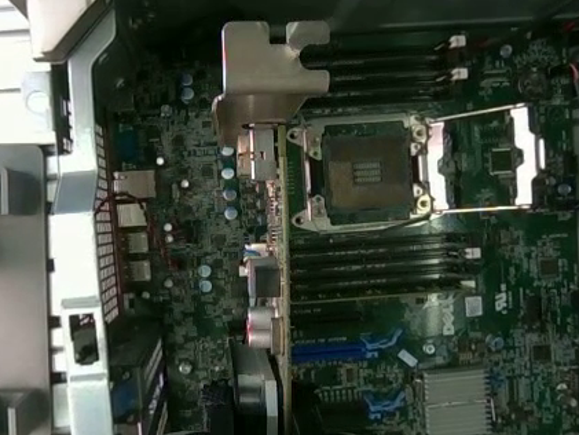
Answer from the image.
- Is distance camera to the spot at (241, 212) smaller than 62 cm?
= yes
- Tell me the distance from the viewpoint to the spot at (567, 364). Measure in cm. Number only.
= 38.5
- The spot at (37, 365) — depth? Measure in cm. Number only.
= 35.3
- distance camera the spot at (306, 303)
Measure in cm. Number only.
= 35.8
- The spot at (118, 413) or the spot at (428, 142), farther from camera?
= spot at (428, 142)
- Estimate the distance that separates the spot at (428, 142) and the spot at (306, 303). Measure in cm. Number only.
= 13.2
